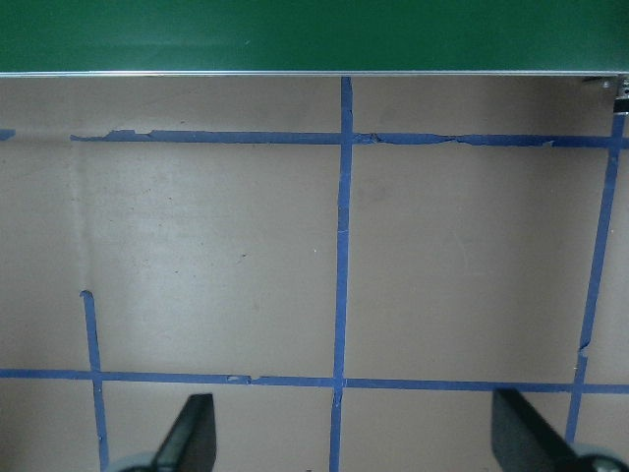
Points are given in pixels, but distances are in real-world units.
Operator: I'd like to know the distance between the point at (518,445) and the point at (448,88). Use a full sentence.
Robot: From the point at (518,445) to the point at (448,88) it is 33.6 cm.
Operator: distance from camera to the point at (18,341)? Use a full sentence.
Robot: From where the picture was taken, the point at (18,341) is about 46.1 cm away.
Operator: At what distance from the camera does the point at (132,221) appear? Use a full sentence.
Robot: The camera is separated from the point at (132,221) by 43.1 cm.
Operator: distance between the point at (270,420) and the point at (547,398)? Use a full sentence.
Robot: The real-world distance between the point at (270,420) and the point at (547,398) is approximately 28.2 cm.
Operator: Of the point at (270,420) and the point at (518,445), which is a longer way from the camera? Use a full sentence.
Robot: Comparing the point at (518,445) and the point at (270,420), the more distant object is the point at (270,420).
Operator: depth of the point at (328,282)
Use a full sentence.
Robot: The point at (328,282) lies at roughly 44.0 cm from the camera.
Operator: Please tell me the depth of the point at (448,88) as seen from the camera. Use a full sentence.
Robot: In camera coordinates, the point at (448,88) has a depth of 39.8 cm.
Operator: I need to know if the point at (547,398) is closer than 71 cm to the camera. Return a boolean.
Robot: true
